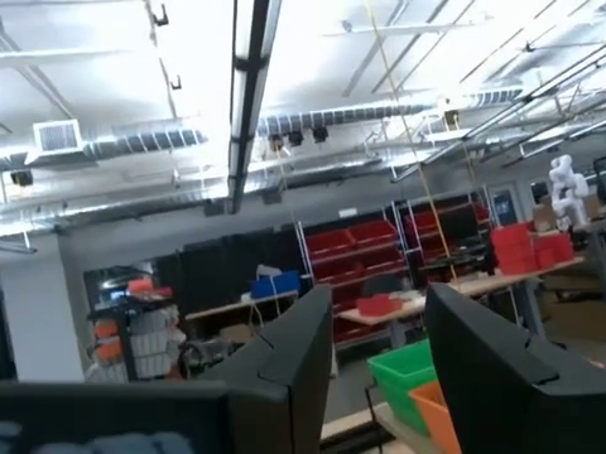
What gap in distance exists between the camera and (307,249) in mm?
4143

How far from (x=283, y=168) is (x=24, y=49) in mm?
2610

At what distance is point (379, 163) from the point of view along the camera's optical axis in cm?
499.4

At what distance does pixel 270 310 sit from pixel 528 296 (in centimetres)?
226.4

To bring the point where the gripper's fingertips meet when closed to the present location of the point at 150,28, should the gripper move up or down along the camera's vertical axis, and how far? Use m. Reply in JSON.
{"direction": "up", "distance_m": 1.375}

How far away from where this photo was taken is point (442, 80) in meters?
4.252

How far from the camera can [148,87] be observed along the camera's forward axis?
348.7cm

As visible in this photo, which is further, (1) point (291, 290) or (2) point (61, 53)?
(1) point (291, 290)

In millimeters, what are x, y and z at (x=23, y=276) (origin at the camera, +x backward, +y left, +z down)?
(-4971, 3218, 579)

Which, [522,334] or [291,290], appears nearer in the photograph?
[522,334]

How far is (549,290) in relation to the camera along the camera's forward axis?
11.043ft

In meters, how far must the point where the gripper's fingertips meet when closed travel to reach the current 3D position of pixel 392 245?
4.210

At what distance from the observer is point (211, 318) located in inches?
154.47

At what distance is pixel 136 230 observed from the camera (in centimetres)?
506.6

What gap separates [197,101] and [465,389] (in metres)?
3.969

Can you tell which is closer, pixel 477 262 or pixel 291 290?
pixel 477 262

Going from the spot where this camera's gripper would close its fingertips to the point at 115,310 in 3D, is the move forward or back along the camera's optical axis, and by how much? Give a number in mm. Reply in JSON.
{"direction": "forward", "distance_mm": 2335}

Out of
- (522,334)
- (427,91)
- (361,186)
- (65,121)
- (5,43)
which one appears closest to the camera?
(522,334)

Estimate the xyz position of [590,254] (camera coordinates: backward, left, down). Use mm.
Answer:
(-3021, -2284, 216)

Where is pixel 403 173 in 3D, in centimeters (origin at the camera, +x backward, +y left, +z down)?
(-507.6, -128.3, -68.0)

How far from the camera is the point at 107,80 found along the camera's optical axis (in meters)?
3.315

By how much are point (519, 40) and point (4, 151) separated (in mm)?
4766

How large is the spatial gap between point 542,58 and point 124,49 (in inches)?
157.86

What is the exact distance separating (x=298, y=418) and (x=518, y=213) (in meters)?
5.527

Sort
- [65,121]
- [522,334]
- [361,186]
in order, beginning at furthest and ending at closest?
[361,186] → [65,121] → [522,334]

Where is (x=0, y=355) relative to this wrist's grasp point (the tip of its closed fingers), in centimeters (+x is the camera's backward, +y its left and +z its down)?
(-52.0, 45.8, 16.8)

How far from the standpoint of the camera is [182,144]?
387.6 cm
